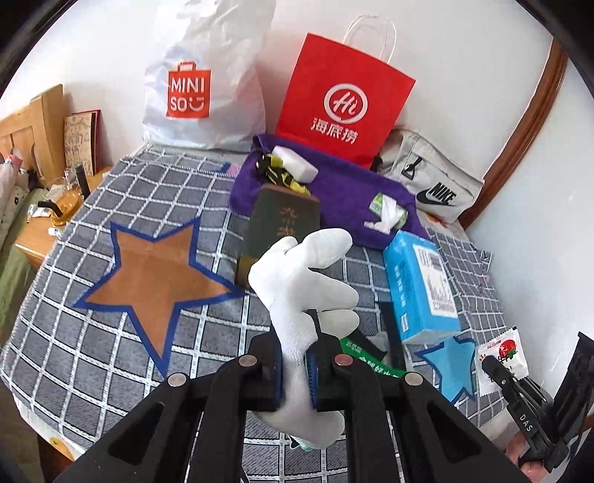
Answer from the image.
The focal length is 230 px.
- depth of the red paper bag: 36 cm
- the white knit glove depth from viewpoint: 12 cm
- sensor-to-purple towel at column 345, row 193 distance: 43 cm
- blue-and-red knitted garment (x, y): Not in frame
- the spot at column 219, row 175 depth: 35 cm
